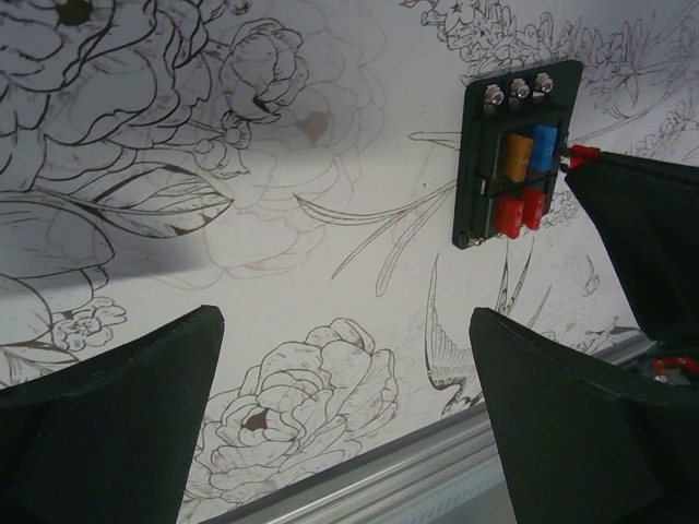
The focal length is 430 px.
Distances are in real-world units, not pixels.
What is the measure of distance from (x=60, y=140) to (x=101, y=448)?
0.091 meters

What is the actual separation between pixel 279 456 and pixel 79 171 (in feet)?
0.630

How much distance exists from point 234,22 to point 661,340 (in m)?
0.200

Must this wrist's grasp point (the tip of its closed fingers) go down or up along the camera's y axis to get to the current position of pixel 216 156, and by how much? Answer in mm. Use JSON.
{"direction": "up", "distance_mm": 55}

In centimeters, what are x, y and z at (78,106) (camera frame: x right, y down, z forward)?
(-7.7, -4.5, 12.0)

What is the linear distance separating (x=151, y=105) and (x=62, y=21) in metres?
0.028

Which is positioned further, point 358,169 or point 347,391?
point 347,391

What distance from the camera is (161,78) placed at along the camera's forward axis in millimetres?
127

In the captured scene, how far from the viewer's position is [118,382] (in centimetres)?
8.3

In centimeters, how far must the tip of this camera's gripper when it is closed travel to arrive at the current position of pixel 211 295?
5.5

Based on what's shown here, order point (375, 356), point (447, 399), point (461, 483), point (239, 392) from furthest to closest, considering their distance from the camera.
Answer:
point (461, 483), point (447, 399), point (375, 356), point (239, 392)

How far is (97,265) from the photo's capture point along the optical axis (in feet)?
0.475

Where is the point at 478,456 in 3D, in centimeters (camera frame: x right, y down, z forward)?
(12.3, 18.5, 40.7)

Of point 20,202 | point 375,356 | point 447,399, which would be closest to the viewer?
point 20,202

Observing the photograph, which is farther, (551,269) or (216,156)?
(551,269)

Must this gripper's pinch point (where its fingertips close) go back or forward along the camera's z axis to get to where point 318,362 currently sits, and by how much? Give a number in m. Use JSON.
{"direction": "forward", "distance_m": 0.077}

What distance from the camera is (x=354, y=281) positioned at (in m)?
0.209

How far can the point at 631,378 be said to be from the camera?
0.278ft

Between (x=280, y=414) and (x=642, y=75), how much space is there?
279 millimetres

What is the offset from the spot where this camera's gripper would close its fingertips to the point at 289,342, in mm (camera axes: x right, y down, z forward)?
(-23, 20, 59)

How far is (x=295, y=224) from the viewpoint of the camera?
0.577 ft

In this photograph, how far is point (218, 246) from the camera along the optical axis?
6.46 inches

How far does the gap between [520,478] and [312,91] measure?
0.136 meters

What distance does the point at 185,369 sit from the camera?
116 mm

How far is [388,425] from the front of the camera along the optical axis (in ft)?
0.972

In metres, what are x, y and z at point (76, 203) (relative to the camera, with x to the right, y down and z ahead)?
(-0.085, -0.019, 0.132)

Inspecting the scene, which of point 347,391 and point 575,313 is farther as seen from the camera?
point 575,313
